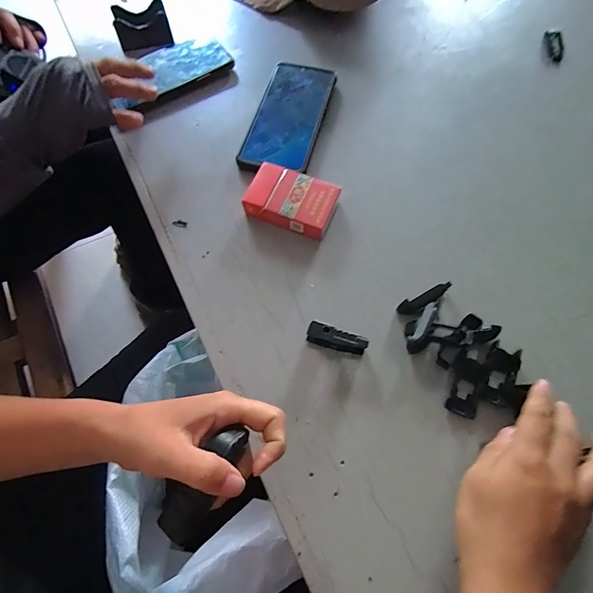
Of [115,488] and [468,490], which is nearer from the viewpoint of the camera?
[468,490]

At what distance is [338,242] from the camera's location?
0.376 meters

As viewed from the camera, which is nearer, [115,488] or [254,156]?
[115,488]

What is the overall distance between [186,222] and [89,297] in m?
0.676

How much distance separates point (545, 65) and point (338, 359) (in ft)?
1.612

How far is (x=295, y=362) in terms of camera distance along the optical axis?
0.323m

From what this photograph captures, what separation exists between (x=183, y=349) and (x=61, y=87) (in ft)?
1.023

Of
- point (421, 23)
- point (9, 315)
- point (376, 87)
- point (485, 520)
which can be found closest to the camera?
point (485, 520)

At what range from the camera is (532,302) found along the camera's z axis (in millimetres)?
345

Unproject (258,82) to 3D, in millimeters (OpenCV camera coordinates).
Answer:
(-48, -269, 453)

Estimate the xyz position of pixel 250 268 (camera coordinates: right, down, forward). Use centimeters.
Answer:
(-4.5, -2.8, 35.3)

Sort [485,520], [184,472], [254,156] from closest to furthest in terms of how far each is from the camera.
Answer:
[184,472] → [485,520] → [254,156]

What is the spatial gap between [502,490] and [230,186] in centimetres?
35.8

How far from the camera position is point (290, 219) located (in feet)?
1.168

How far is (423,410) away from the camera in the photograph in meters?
0.303

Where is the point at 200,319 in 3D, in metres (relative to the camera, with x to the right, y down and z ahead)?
(-0.089, 0.021, 0.336)

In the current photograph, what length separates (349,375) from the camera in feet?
1.040

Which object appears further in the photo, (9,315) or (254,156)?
(9,315)

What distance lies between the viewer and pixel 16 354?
58.5 cm

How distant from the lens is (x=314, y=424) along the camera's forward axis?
0.988ft

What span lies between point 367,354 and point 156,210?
265mm

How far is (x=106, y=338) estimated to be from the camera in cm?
88.5

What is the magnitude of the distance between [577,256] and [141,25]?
1.933 feet
